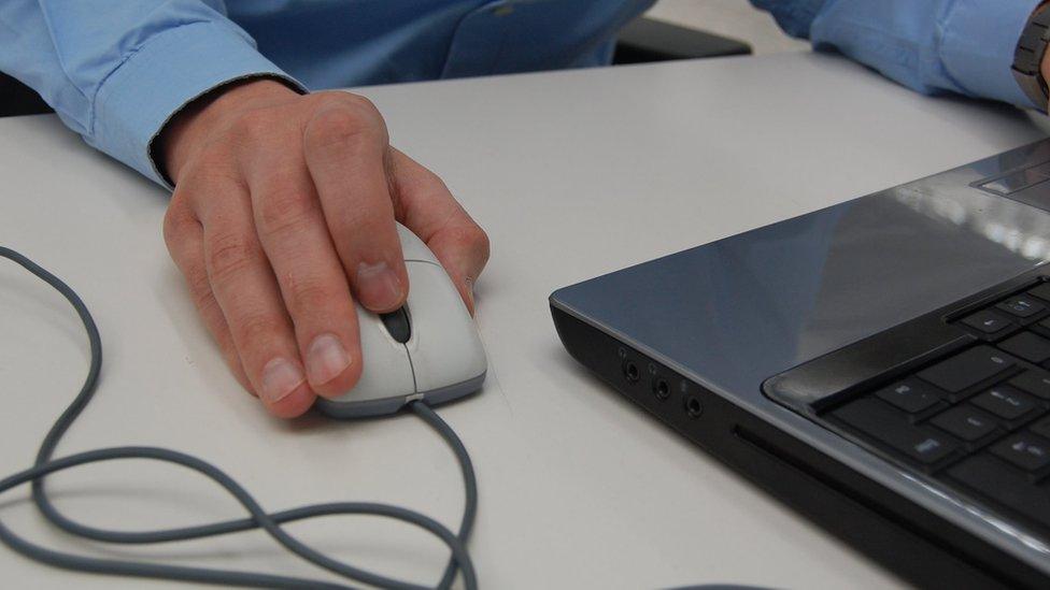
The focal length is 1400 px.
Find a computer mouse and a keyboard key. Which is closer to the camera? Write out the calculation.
Computer mouse: at (415, 344), depth ≈ 50.8 cm
Keyboard key: at (894, 430), depth ≈ 45.4 cm
Comparison: 45.4 < 50.8
Closer: keyboard key
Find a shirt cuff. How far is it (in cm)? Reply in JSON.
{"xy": [169, 87], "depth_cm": 66.4}
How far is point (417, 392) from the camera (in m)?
0.504
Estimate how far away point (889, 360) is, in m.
0.491
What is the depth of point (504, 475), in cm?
48.1
